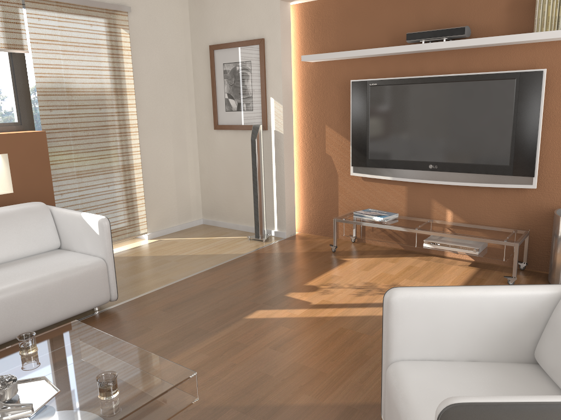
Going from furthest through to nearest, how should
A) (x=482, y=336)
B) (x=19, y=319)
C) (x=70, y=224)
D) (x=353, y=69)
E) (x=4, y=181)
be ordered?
(x=353, y=69) → (x=4, y=181) → (x=70, y=224) → (x=19, y=319) → (x=482, y=336)

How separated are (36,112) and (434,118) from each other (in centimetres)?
346

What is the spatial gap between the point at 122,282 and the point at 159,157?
1.69 meters

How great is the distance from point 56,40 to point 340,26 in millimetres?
2499

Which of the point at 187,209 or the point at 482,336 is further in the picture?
the point at 187,209

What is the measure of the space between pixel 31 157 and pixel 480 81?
3.64m

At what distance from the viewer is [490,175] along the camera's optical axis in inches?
153

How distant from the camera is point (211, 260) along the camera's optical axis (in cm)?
439

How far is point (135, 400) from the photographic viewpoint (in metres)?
1.82

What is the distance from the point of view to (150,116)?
197 inches

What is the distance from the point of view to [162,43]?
5.02 m

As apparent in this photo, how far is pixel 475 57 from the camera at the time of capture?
152 inches

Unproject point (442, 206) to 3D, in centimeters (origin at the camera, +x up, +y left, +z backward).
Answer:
(3, -141, -424)

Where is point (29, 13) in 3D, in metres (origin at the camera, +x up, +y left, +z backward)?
(1.59, 2.03, -3.92)

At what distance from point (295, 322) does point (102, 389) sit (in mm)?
1492

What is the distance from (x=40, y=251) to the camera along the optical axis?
137 inches

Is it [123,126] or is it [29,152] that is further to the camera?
[123,126]

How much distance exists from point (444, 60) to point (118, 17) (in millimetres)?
2981

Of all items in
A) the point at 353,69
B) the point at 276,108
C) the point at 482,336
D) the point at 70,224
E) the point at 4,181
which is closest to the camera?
the point at 482,336

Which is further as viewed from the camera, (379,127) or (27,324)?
(379,127)

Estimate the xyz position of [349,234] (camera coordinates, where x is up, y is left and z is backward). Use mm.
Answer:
(-222, -627, -4430)

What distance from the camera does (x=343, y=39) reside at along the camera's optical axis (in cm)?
450

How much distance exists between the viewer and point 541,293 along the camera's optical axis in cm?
183
